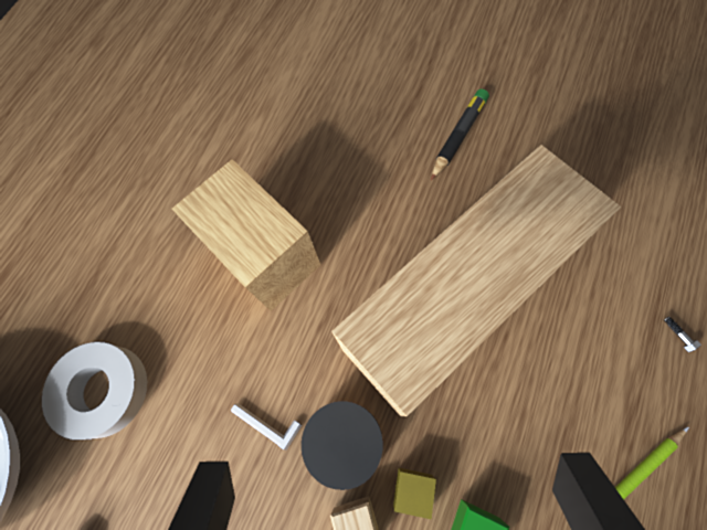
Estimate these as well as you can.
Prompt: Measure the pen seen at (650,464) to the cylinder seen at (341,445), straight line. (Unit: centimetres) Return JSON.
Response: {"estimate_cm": 20.7}

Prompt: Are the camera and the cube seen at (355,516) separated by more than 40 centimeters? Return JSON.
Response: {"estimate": false}

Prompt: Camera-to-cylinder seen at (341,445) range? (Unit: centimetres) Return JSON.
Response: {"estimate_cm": 28.1}

